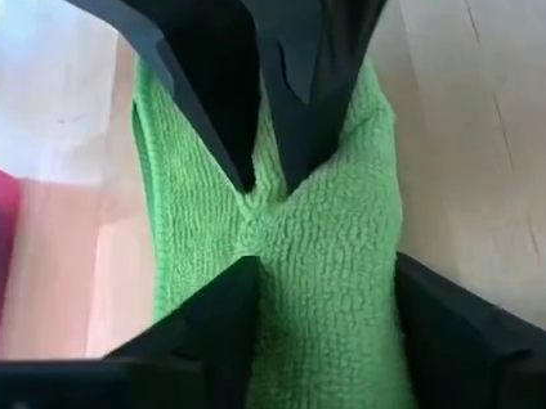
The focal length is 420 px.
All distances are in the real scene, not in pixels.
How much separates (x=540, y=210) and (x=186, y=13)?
0.092 metres

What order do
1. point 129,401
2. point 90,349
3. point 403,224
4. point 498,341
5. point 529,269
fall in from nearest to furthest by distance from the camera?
point 129,401 → point 498,341 → point 529,269 → point 403,224 → point 90,349

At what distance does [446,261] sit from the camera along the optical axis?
0.316ft

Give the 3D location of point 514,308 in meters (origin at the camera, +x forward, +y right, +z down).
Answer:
(0.082, 0.048, 0.021)

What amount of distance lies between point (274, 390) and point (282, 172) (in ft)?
0.173

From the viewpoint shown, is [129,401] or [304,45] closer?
[129,401]

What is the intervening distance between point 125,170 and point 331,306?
0.385 ft

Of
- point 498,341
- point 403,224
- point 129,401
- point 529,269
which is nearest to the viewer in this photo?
point 129,401

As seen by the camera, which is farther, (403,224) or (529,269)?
(403,224)

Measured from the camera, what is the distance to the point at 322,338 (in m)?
0.085

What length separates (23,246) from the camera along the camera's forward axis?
0.658ft

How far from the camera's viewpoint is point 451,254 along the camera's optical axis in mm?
96

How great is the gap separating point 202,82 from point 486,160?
0.072m

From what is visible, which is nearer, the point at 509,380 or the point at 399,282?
the point at 509,380

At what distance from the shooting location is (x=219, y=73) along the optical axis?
0.110m

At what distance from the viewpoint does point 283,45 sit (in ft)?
0.297

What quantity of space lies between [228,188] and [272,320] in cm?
4.7

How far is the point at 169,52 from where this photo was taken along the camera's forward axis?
0.325 ft

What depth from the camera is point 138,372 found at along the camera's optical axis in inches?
1.41

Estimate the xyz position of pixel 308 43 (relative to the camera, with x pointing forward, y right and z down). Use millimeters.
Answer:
(88, 8, -34)

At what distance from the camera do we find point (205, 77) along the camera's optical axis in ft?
0.351

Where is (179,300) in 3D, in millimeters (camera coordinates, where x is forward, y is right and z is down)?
(121, -27, 28)
